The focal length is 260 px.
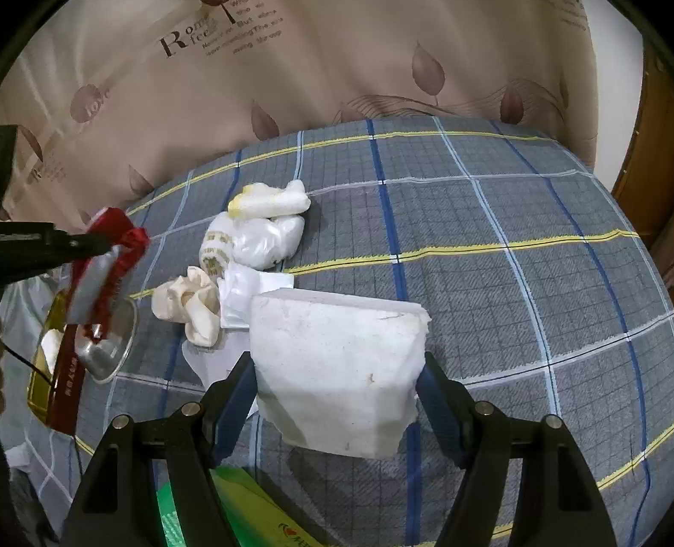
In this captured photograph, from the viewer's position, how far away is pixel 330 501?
0.115 meters

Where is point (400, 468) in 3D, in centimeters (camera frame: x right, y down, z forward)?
(3.8, 11.5, 12.1)

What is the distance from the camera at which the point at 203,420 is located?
0.063m

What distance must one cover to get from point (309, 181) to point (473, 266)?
8.51 inches

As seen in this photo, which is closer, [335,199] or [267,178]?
[335,199]

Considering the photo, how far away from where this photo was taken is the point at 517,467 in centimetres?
10.0

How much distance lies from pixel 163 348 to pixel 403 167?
33.2 cm

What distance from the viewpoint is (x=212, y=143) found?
1.230 feet

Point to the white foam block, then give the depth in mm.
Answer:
[338, 373], 95 mm

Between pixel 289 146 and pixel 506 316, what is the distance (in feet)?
1.164

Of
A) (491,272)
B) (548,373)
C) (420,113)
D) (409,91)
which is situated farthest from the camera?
(420,113)

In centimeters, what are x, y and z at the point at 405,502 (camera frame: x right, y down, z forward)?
(4.1, 13.3, 10.6)

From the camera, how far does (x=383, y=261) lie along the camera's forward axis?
21.8cm

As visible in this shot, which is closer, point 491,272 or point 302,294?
point 302,294

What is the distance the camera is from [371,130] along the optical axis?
343 mm

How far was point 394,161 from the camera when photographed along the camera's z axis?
0.988ft

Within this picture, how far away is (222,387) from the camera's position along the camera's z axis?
3.16 inches
